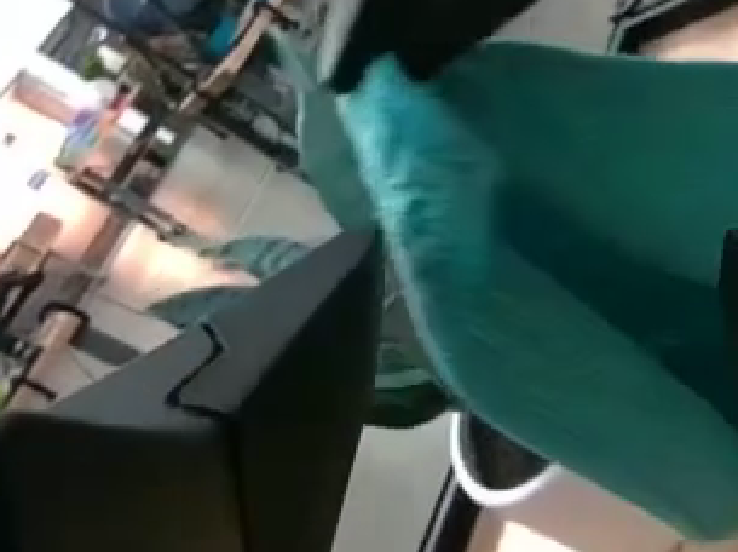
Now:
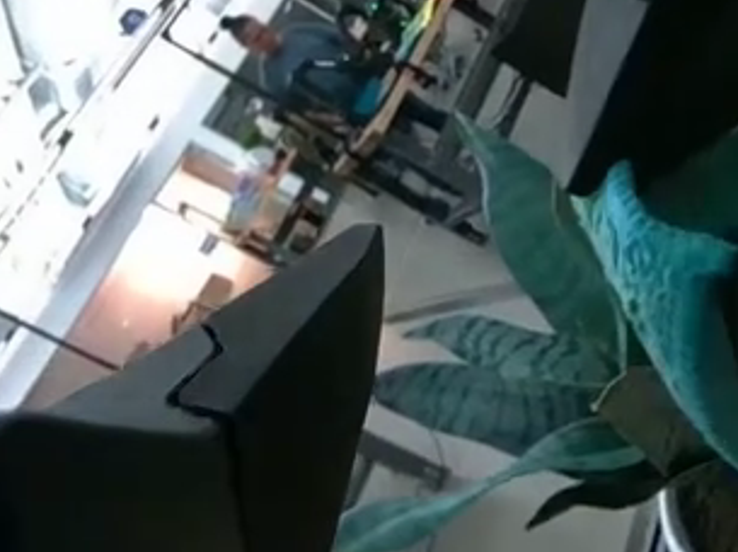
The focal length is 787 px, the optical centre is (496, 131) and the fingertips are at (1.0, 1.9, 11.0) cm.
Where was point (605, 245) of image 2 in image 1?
[368, 147]
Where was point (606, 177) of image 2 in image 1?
[369, 73]
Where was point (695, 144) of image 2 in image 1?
[462, 44]
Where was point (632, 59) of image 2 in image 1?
out of view
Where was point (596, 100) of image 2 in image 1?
out of view
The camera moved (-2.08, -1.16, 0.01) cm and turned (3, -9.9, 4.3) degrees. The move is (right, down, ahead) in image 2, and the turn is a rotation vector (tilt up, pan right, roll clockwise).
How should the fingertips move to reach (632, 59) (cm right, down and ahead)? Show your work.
Match in image 1: out of view, so can't triangulate
Depth ≈ 11.9 cm
Right of the camera = (x − centre x) × depth / focal length = (632 − 496) × 11.9 / 787 = 2.1 cm
Down from the camera = (y − centre y) × depth / focal length = (59 − 131) × 11.9 / 787 = -1.1 cm
Offset = (right, down, depth) − fingertips = (2.1, -1.1, 11.9) − (1.0, 1.9, 11.0) = (1.1, -3.0, 0.9) cm
Is that point where the fingertips would close? no
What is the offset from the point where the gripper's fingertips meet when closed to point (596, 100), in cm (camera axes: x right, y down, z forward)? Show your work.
Match in image 1: out of view, so can't triangulate
Depth ≈ 12.5 cm
Right of the camera = (x − centre x) × depth / focal length = (596 − 496) × 12.5 / 787 = 1.6 cm
Down from the camera = (y − centre y) × depth / focal length = (100 − 131) × 12.5 / 787 = -0.5 cm
Offset = (right, down, depth) − fingertips = (1.6, -0.5, 12.5) − (1.0, 1.9, 11.0) = (0.6, -2.4, 1.5) cm
Is that point where the fingertips would close? no
